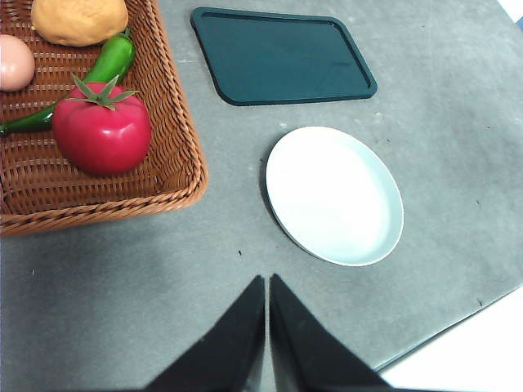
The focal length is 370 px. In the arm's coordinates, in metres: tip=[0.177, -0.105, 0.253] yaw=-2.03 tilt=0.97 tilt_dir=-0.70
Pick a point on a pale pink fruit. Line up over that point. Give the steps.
Pale pink fruit: at (15, 62)
Going straight down, the gripper lands at: (175, 378)
Gap right in the picture ≈ -0.184 m
Gap up in the picture ≈ 0.243 m
Picture right, in the arm's axes = (cos(yaw), sin(yaw)) = (cos(-2.03), sin(-2.03)) = (-0.443, -0.896)
Picture up, in the arm's axes = (-sin(yaw), cos(yaw)) = (0.896, -0.443)
Move = gap right * picture right + gap up * picture up = -0.184 * (-0.443, -0.896) + 0.243 * (0.896, -0.443) = (0.299, 0.057) m
Goal = tip + move = (0.177, -0.105) + (0.299, 0.057) = (0.476, -0.048) m
Distance to move = sqrt(0.299^2 + 0.057^2) = 0.304 m
Lined up already (within 0.02 m)? 0.304 >= 0.02, so no
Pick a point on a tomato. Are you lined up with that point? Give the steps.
Tomato: at (103, 131)
Going straight down, the gripper lands at: (175, 378)
Gap right in the picture ≈ -0.091 m
Gap up in the picture ≈ 0.162 m
Picture right, in the arm's axes = (cos(yaw), sin(yaw)) = (cos(-2.03), sin(-2.03)) = (-0.443, -0.896)
Picture up, in the arm's axes = (-sin(yaw), cos(yaw)) = (0.896, -0.443)
Move = gap right * picture right + gap up * picture up = -0.091 * (-0.443, -0.896) + 0.162 * (0.896, -0.443) = (0.185, 0.010) m
Goal = tip + move = (0.177, -0.105) + (0.185, 0.010) = (0.362, -0.095) m
Distance to move = sqrt(0.185^2 + 0.010^2) = 0.185 m
Lined up (within 0.02 m)? 0.185 >= 0.02, so no
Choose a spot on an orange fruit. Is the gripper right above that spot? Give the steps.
Orange fruit: at (79, 19)
Going straight down, the gripper lands at: (175, 378)
Gap right in the picture ≈ -0.143 m
Gap up in the picture ≈ 0.301 m
Picture right, in the arm's axes = (cos(yaw), sin(yaw)) = (cos(-2.03), sin(-2.03)) = (-0.443, -0.896)
Picture up, in the arm's axes = (-sin(yaw), cos(yaw)) = (0.896, -0.443)
Move = gap right * picture right + gap up * picture up = -0.143 * (-0.443, -0.896) + 0.301 * (0.896, -0.443) = (0.333, -0.005) m
Goal = tip + move = (0.177, -0.105) + (0.333, -0.005) = (0.510, -0.110) m
Distance to move = sqrt(0.333^2 + (-0.005)^2) = 0.333 m
Lined up (within 0.02 m)? 0.333 >= 0.02, so no
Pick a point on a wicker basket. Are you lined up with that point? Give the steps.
Wicker basket: at (176, 176)
Going straight down, the gripper lands at: (175, 378)
Gap right in the picture ≈ -0.028 m
Gap up in the picture ≈ 0.167 m
Picture right, in the arm's axes = (cos(yaw), sin(yaw)) = (cos(-2.03), sin(-2.03)) = (-0.443, -0.896)
Picture up, in the arm's axes = (-sin(yaw), cos(yaw)) = (0.896, -0.443)
Move = gap right * picture right + gap up * picture up = -0.028 * (-0.443, -0.896) + 0.167 * (0.896, -0.443) = (0.162, -0.049) m
Goal = tip + move = (0.177, -0.105) + (0.162, -0.049) = (0.339, -0.154) m
Distance to move = sqrt(0.162^2 + (-0.049)^2) = 0.169 m
Lined up (within 0.02 m)? 0.169 >= 0.02, so no
